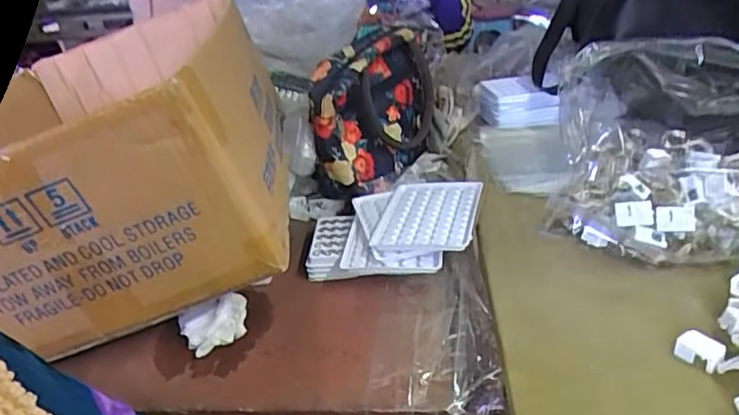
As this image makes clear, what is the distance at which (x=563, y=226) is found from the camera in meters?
0.513

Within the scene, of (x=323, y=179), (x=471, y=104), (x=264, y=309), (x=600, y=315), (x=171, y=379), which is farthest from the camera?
(x=471, y=104)

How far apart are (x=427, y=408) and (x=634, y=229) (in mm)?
211

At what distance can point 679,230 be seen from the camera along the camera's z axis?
459 mm

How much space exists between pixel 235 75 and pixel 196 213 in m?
0.299

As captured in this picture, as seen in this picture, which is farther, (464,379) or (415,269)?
(415,269)

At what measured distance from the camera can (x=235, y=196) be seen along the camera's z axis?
43.6 centimetres

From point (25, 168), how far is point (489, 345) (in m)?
0.359

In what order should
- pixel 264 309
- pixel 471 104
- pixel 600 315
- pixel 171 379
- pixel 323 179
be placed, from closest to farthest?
pixel 600 315
pixel 171 379
pixel 264 309
pixel 323 179
pixel 471 104

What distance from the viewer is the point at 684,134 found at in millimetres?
550

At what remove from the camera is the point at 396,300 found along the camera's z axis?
1.773ft

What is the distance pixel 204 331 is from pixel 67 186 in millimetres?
164

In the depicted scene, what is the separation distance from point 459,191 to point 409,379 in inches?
9.41

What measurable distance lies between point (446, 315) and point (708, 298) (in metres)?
0.197

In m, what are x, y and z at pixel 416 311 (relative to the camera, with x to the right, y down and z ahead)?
(0.041, 0.091, 0.520)

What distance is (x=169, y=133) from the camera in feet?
1.324

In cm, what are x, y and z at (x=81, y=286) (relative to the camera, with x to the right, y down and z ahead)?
(-21.9, 6.0, 45.0)

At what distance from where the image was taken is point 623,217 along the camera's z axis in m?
0.466

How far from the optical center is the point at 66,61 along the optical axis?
0.744 meters

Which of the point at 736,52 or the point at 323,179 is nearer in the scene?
the point at 736,52

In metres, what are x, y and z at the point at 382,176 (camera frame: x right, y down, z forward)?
(0.014, -0.034, 0.654)

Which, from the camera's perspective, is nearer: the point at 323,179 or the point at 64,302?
the point at 64,302

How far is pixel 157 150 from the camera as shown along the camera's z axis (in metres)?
0.408
